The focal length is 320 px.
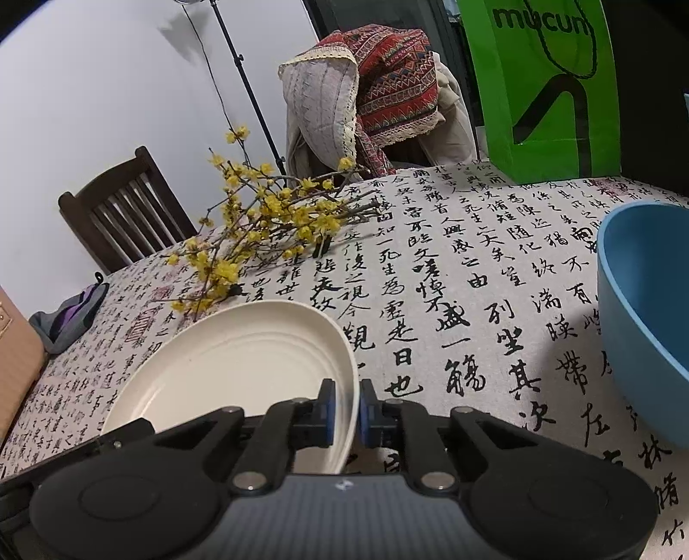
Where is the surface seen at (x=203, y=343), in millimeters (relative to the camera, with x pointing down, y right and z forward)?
(24, -107, 221)

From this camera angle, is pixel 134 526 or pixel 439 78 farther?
pixel 439 78

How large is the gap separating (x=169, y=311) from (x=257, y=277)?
0.405 feet

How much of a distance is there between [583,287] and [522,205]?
136 mm

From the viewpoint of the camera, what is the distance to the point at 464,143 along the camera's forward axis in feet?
2.819

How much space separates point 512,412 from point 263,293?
23.8 centimetres

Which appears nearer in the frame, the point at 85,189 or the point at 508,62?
the point at 508,62

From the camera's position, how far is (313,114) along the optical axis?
0.719 meters

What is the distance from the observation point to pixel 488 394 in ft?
0.519

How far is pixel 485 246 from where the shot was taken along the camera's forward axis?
0.253m

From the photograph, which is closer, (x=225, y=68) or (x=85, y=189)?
(x=85, y=189)

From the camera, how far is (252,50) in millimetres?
1108

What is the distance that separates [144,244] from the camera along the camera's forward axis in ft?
2.700

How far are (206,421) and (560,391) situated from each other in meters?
0.168

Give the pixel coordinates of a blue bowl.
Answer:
(646, 310)

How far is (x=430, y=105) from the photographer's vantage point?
70.7 cm

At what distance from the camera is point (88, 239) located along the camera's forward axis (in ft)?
2.039

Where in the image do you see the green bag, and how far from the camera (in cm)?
(547, 86), 23.3 cm

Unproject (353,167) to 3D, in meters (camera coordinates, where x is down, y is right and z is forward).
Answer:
(-0.155, 0.007, 0.324)
